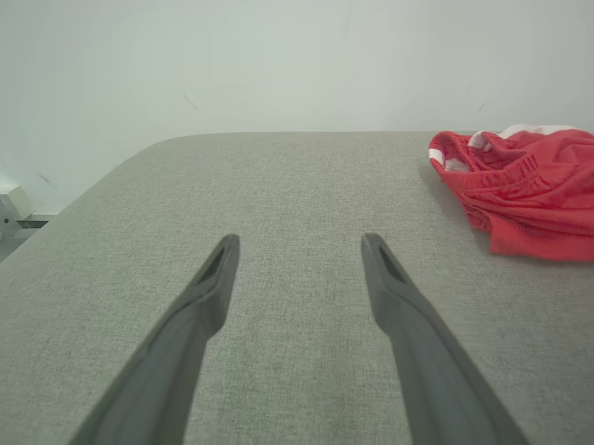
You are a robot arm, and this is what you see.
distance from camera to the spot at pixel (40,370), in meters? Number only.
0.18

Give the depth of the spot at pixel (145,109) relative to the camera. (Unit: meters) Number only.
0.66

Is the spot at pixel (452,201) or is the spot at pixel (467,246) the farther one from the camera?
spot at pixel (452,201)

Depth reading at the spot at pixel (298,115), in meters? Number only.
0.64

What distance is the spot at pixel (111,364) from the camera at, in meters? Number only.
0.18

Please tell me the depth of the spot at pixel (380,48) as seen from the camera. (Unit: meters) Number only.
0.56

